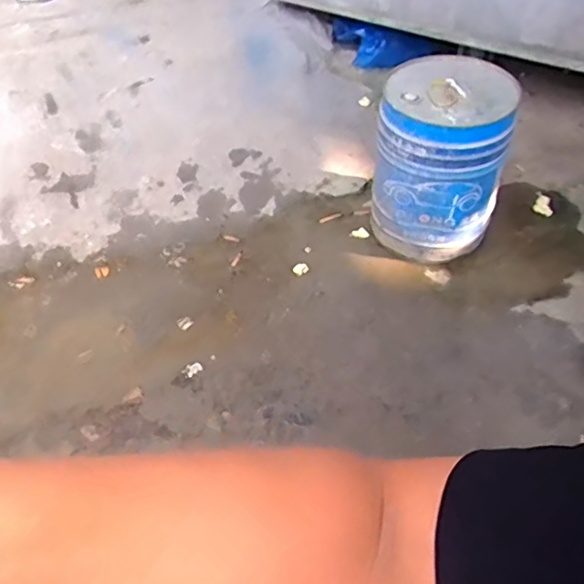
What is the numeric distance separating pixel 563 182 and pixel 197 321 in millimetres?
996

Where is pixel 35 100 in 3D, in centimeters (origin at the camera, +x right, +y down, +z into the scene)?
(-71.4, -53.1, 160.4)

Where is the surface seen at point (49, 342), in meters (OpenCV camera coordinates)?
(-0.510, 0.107, 1.216)

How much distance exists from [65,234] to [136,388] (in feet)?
1.697

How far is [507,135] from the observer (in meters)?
1.050

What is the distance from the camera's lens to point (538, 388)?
1.050 metres

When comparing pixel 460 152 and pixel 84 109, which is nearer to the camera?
pixel 460 152

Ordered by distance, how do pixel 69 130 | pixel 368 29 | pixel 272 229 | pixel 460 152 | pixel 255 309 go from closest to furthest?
1. pixel 460 152
2. pixel 255 309
3. pixel 272 229
4. pixel 69 130
5. pixel 368 29

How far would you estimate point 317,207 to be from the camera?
1449 millimetres

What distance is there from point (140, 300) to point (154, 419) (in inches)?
12.88

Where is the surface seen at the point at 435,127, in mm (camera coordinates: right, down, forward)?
(260, -298, 1046)

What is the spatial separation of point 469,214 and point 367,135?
0.436 m

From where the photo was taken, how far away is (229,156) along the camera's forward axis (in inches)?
59.95

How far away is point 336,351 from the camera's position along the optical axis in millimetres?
1155

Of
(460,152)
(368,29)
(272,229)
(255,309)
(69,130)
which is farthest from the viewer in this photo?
(368,29)

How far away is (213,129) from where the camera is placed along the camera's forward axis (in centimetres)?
154.8

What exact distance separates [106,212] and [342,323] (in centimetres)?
68.1

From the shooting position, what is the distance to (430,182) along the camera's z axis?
114.5 cm

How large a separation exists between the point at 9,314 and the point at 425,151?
945mm

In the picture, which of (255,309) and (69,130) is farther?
(69,130)

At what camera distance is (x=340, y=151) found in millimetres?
1651

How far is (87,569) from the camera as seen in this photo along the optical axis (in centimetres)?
18.8
